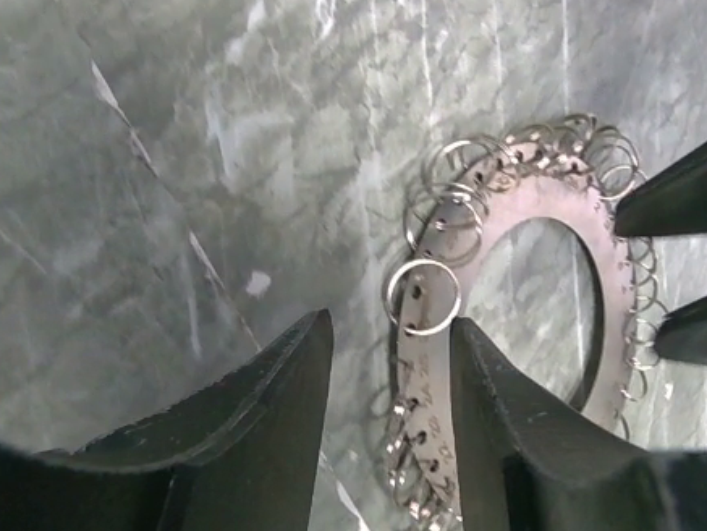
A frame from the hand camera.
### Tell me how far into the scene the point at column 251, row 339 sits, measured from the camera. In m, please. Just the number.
0.163

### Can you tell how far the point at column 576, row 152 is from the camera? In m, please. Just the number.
0.239

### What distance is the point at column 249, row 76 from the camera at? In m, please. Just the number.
0.155

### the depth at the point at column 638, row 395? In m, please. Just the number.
0.288

